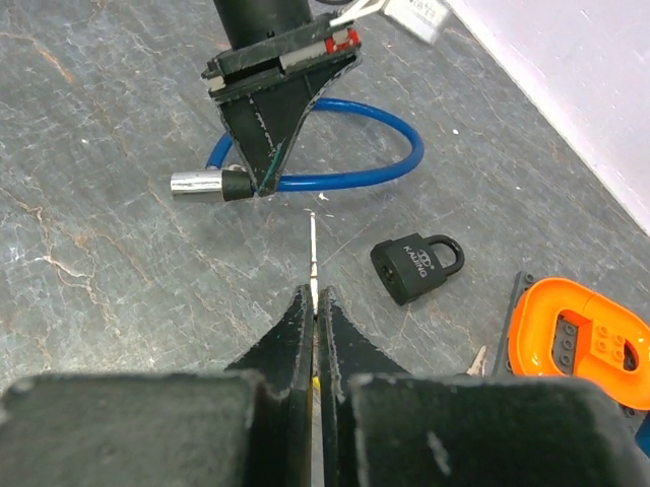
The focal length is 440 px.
Prompt: What's the depth to point <289, 168>?
1: 9.2in
2: 17.3in
Response: 2

Prompt: distance camera point <25, 38>
1: 17.7in
2: 30.9in
3: 10.1in
4: 5.8in
Response: 1

Prompt: Tell me how far into the scene point <180, 164> sits, measured from the camera.
1: 11.5in
2: 16.2in
Response: 2

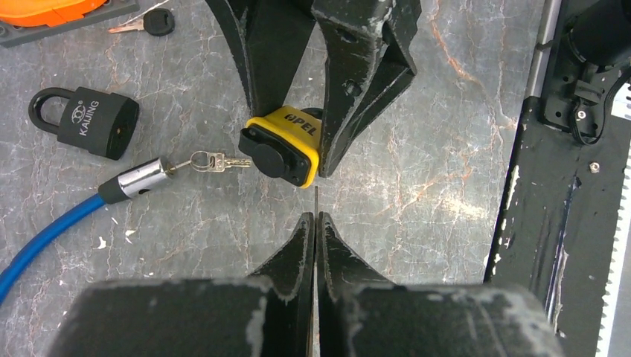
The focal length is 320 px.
Prompt: What's the depth to point <110, 190>?
1: 15.5in
2: 7.4in
3: 10.7in
Response: 3

Prompt: distance camera point <84, 160>
1: 7.3in
2: 11.6in
3: 2.9in
4: 4.6in
Response: 2

Prompt: Tell me how far into the scene point <257, 319> sits, measured from the camera.
1: 0.6in
2: 1.2in
Response: 2

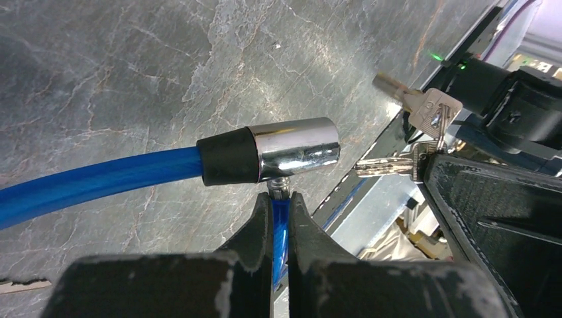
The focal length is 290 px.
Prompt: What's the depth to point <311, 246>?
1: 6.1in
2: 1.5in
3: 3.1in
Response: 3

Prompt: distance camera point <70, 42>
1: 3.8in
2: 2.3in
3: 0.8in
4: 1.4in
Response: 1

Prompt: Tell me how far into the scene point <87, 195> sits, measured from the camera.
1: 1.8in
2: 3.2in
3: 1.0in
Response: 2

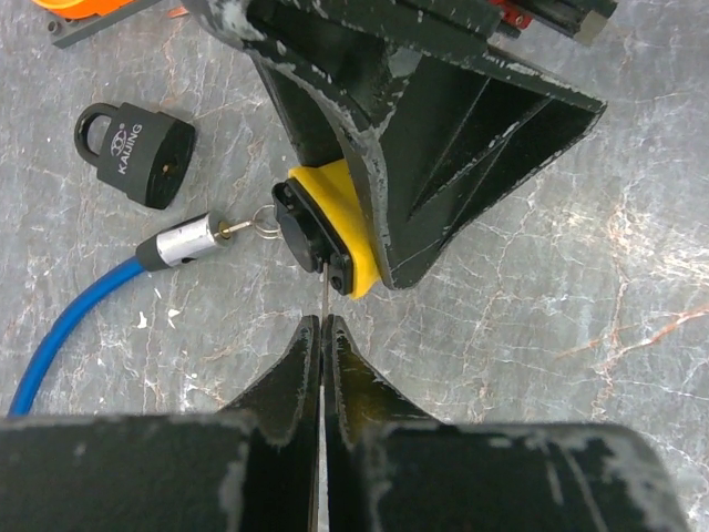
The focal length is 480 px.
Prompt: What's the depth to point <440, 396>?
1: 10.1in
2: 6.1in
Response: 1

Prompt: distance camera point <277, 137>
1: 18.6in
2: 11.3in
Response: 2

Prompt: Tell me how far into the scene point <584, 410> sits, measured from the camera.
1: 9.4in
2: 67.4in
3: 18.1in
4: 34.9in
Response: 1

